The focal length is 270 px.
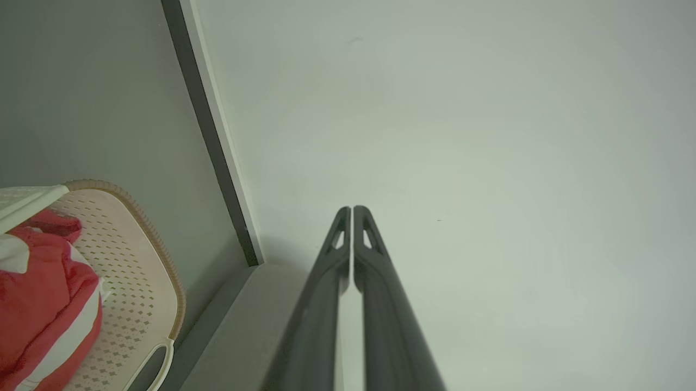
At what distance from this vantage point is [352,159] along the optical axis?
0.61 meters

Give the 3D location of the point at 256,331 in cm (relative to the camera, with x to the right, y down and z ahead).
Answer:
(-20.3, 27.5, 57.4)

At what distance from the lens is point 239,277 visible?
67.6 centimetres

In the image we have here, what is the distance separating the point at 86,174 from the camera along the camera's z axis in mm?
400

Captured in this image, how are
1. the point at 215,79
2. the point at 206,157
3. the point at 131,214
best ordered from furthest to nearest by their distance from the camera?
the point at 206,157
the point at 215,79
the point at 131,214

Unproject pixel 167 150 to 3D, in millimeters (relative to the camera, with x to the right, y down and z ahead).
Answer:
(-390, -123, 559)

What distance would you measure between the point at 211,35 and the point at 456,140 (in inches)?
19.84

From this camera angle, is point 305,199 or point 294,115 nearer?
point 294,115

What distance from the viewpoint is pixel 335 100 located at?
1.781 ft

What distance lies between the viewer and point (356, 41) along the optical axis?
0.47 m

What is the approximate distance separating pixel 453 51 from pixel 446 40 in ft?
0.07

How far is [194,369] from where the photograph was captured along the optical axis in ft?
1.68

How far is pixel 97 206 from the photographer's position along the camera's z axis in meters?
0.33

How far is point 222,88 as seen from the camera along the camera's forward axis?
1.795 feet

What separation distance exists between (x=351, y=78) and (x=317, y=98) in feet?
0.27

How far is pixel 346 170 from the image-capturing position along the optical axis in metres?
0.63

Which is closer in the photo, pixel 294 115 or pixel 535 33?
pixel 535 33

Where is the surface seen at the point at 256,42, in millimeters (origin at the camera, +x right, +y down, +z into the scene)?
(-171, -308, 482)

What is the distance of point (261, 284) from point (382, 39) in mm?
600

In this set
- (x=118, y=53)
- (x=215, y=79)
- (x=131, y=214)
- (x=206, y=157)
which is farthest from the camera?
(x=206, y=157)

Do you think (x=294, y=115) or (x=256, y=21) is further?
(x=294, y=115)

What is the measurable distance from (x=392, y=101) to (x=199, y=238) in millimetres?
585

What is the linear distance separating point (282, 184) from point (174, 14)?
40.2 cm
